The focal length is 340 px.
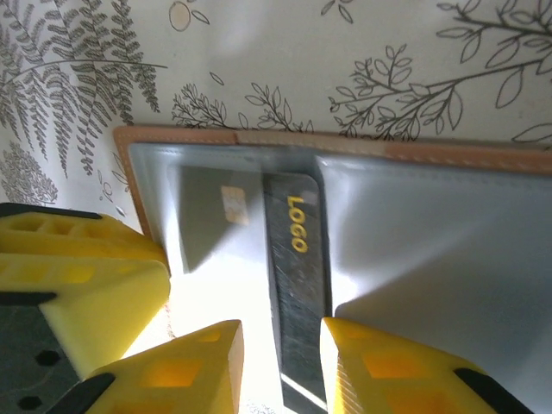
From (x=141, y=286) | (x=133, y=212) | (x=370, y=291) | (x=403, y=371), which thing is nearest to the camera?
(x=403, y=371)

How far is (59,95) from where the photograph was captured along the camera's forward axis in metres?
0.148

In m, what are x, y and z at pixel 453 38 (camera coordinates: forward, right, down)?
(0.066, 0.035, -0.033)

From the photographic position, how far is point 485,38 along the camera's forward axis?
0.063 metres

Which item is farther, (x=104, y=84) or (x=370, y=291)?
(x=104, y=84)

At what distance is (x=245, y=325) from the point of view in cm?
12.8

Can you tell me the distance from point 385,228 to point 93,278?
0.088 metres

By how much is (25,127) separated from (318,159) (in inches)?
6.76

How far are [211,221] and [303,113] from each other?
0.166ft

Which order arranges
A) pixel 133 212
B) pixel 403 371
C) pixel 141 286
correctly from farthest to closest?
pixel 133 212
pixel 141 286
pixel 403 371

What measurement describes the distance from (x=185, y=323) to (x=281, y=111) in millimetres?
109

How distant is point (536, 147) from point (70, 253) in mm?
142

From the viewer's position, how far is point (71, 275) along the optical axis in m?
0.103

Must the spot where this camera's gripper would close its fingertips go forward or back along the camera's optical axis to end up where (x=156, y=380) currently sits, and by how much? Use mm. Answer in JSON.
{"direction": "back", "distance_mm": 26}

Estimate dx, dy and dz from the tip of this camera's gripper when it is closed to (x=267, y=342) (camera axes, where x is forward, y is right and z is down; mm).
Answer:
(31, -5, 15)

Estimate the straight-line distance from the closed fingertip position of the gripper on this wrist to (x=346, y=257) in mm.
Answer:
28

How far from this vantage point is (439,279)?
81mm

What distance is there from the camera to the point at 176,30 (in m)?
0.101

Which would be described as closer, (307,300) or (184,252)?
(307,300)

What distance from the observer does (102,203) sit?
0.161 metres

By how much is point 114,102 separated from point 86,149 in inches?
1.40

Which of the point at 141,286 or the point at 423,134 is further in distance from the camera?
the point at 141,286

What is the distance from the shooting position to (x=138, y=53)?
11.3 cm

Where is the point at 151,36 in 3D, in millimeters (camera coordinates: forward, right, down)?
(107, -41, -55)

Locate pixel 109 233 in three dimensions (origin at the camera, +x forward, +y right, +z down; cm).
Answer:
(13.5, -6.8, 1.1)

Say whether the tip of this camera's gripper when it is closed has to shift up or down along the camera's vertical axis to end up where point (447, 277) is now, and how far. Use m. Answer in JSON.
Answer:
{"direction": "up", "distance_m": 0.019}

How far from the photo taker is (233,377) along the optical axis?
0.253 feet
